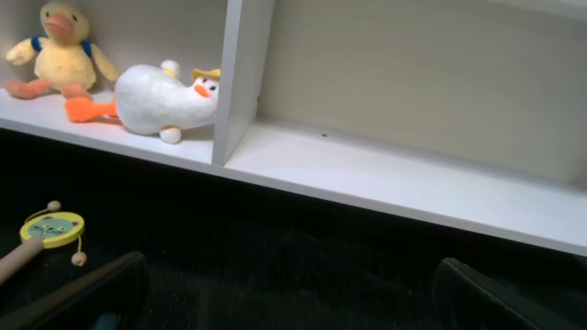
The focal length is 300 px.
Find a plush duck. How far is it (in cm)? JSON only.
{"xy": [160, 106], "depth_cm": 32.0}
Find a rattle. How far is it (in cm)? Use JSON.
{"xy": [51, 229], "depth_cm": 28.4}
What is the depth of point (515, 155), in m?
0.474
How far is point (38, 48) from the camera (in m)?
0.375
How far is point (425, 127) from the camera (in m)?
0.467
